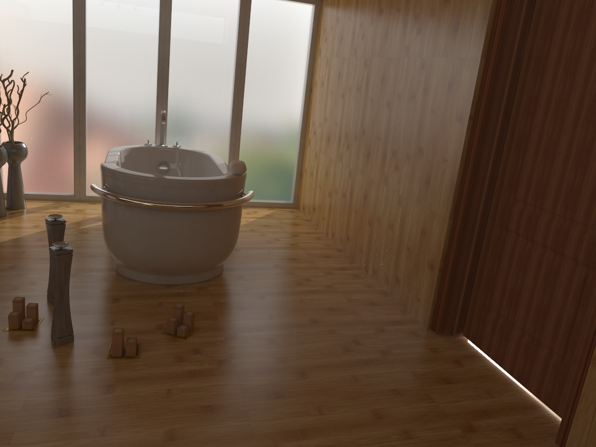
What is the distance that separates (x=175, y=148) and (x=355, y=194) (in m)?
1.64

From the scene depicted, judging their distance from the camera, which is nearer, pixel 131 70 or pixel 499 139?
pixel 499 139

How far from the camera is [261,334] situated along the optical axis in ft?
8.79

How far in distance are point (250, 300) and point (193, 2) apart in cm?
285

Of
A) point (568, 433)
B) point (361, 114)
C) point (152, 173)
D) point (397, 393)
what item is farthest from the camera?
point (152, 173)

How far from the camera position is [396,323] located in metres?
2.98

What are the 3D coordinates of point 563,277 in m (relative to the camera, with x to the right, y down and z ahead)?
(1.15, 0.24, 2.23)

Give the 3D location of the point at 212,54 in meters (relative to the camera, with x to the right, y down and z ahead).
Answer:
(-0.77, -1.53, 4.68)

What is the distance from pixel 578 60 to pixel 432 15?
1.03m

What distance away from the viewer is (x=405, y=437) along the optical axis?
2019mm

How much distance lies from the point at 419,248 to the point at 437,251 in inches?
7.5

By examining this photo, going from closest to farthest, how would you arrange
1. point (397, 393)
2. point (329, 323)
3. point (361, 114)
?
1. point (397, 393)
2. point (329, 323)
3. point (361, 114)

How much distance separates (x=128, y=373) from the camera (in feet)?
7.28

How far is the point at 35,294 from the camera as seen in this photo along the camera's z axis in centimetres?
283

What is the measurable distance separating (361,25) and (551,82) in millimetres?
1928

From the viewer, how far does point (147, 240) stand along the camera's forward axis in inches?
115

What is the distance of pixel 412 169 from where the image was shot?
3142 mm

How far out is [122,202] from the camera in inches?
110

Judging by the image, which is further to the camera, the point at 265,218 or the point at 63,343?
the point at 265,218

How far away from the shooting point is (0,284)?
2.89 m

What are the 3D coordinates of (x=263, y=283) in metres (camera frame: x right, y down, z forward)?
(-0.22, 0.39, 3.32)

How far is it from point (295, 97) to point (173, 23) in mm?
1284

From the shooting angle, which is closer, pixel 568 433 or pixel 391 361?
pixel 568 433
